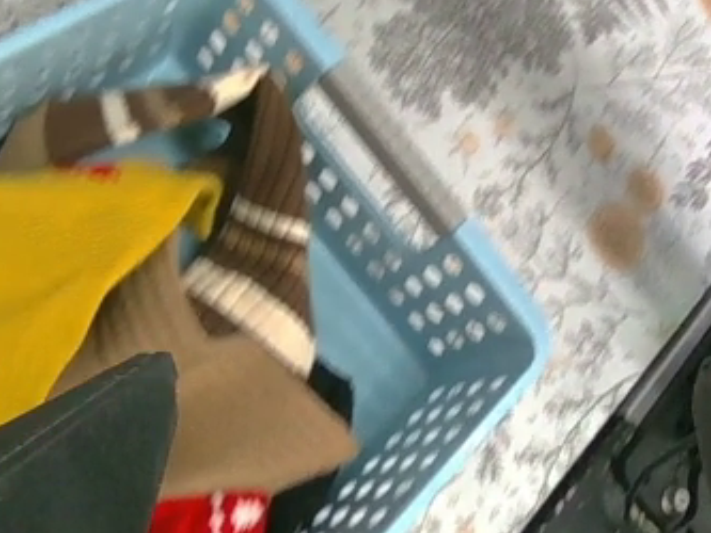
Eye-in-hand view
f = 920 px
the spot at pixel (342, 18) camera distance ... 46.8cm
farther from camera (the spot at pixel (479, 135) vs the spot at pixel (265, 314)) ... The spot at pixel (479, 135)
Euclidean distance the spot at pixel (479, 135) to the spot at pixel (443, 382) ... 14.6cm
the spot at pixel (417, 175) to the spot at pixel (306, 423) straight line ... 10.5cm
the spot at pixel (443, 382) distance to camera ... 41.2cm
depth reading for the spot at pixel (306, 423) ... 32.5cm
farther from viewpoint the spot at pixel (699, 344) vs the spot at pixel (417, 175) ... The spot at pixel (699, 344)
the spot at pixel (699, 344) → the spot at pixel (265, 314) length ... 27.7cm
